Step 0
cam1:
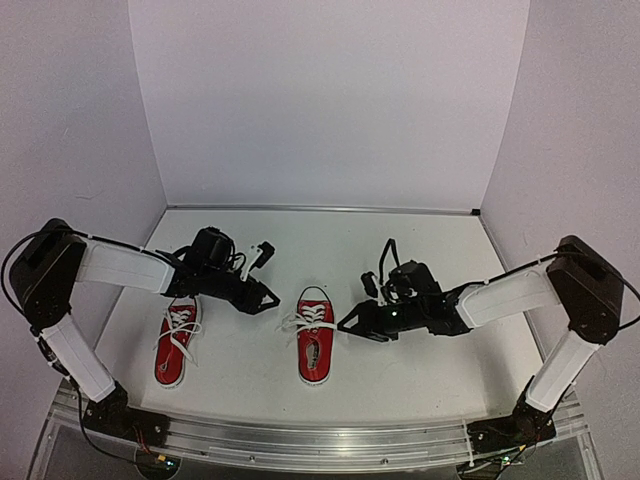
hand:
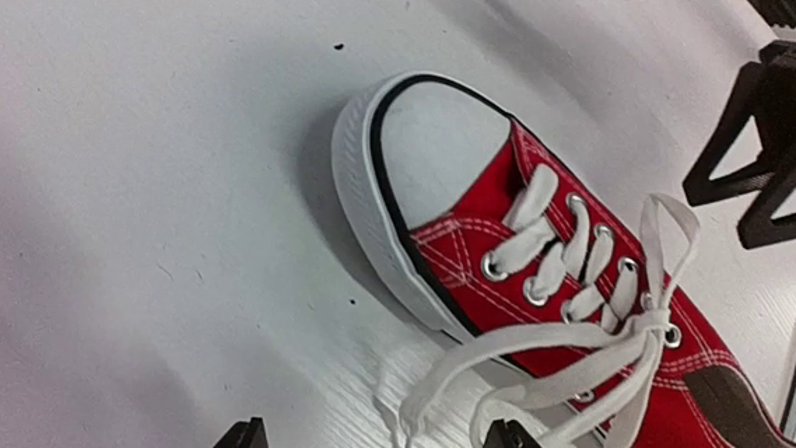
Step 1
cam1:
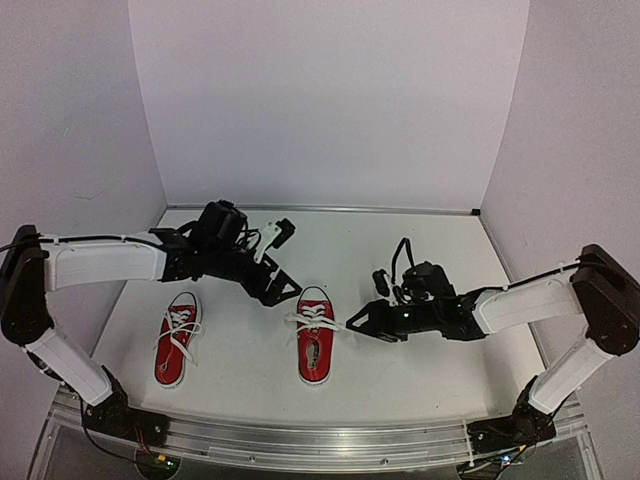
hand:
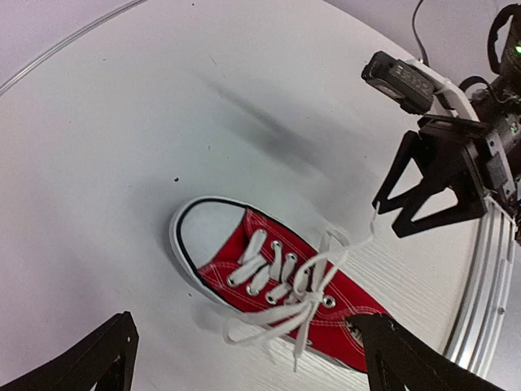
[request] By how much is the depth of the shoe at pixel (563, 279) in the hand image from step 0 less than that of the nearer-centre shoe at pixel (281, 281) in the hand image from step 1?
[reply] 59 mm
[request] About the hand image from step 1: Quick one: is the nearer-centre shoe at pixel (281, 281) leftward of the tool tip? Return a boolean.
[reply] false
